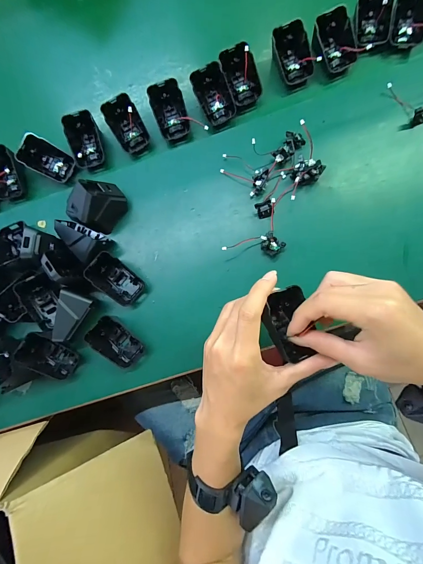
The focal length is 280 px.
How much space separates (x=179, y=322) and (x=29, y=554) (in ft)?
0.959

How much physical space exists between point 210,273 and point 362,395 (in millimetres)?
309

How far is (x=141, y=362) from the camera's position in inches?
14.51

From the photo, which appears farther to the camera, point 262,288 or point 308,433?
point 308,433

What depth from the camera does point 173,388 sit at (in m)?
0.472

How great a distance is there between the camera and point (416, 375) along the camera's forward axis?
0.716 ft

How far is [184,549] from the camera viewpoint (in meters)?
0.328

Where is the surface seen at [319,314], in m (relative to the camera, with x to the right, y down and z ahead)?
(0.088, 0.026, 0.228)

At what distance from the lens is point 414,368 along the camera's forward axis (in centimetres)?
21.7

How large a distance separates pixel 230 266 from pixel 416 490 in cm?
30.8

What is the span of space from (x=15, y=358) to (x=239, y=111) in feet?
1.452

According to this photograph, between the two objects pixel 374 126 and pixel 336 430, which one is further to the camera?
pixel 336 430

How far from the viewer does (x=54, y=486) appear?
0.333 m

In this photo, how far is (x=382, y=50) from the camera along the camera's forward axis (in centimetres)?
38.8

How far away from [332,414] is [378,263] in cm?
23.7

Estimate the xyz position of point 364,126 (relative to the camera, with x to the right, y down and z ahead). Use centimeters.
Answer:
(20.2, -20.5, 37.0)

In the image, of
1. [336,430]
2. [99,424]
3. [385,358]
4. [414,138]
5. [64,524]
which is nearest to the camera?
[385,358]

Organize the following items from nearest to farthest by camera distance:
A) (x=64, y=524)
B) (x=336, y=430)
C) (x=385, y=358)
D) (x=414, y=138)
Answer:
1. (x=385, y=358)
2. (x=64, y=524)
3. (x=414, y=138)
4. (x=336, y=430)

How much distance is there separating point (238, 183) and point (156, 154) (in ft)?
0.431

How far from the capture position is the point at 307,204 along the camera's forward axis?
0.371 meters

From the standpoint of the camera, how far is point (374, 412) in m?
0.437

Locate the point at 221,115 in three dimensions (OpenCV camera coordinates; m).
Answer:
(0.015, -0.236, 0.397)
